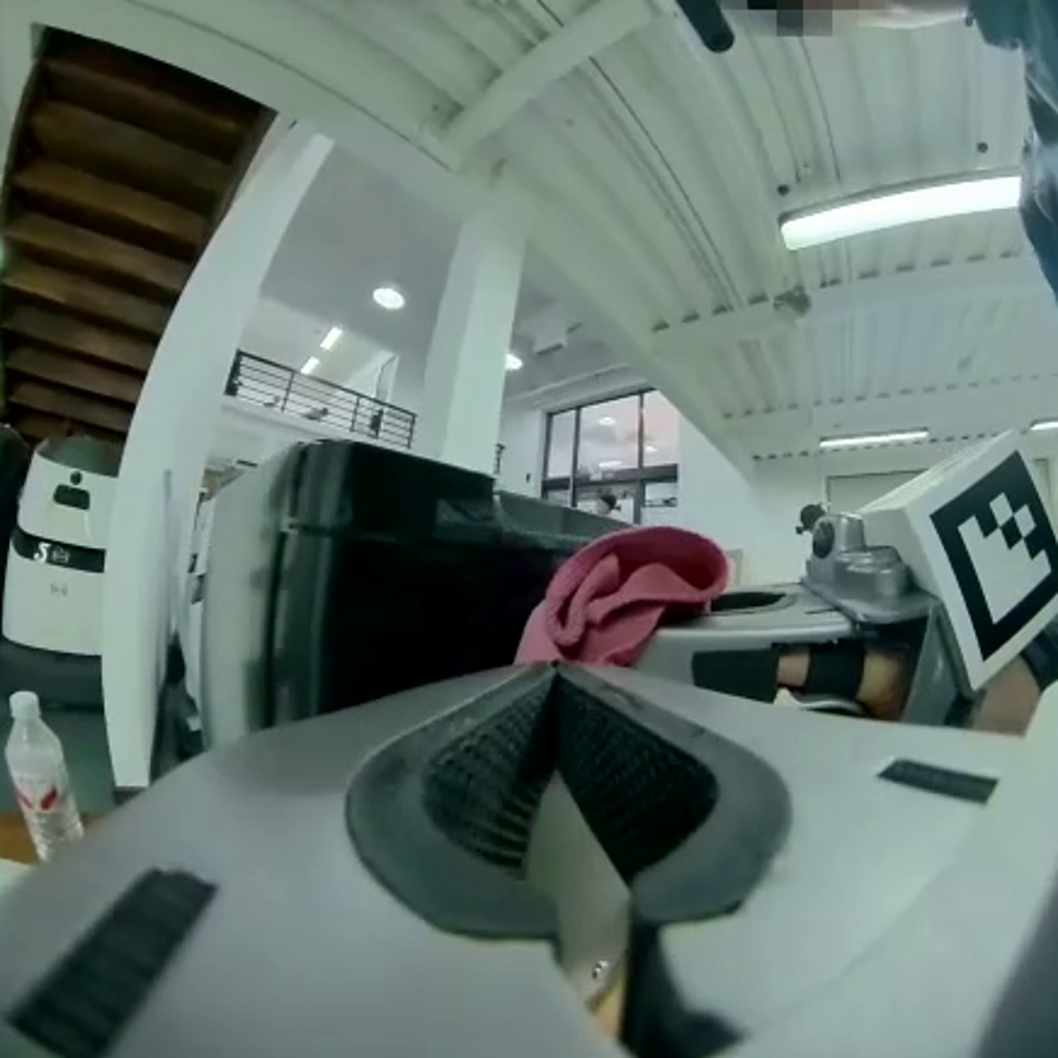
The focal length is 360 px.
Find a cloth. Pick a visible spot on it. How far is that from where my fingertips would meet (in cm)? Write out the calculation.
Where the fingertips would meet: at (573, 651), depth ~ 11.0 cm
Cloth: at (622, 588), depth ~ 14.4 cm
Ahead = object depth - fingertip depth = 14.4 - 11.0 = 3.4 cm
Right of the fingertips ~ 2.2 cm
Down from the fingertips ~ -1.1 cm
Total distance = sqrt(ahead**2 + right**2 + down**2) = sqrt(3.4**2 + 2.2**2 + (-1.1)**2) = 4.2 cm
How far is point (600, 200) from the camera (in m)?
1.608
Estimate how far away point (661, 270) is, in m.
2.062
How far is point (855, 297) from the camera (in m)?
1.745
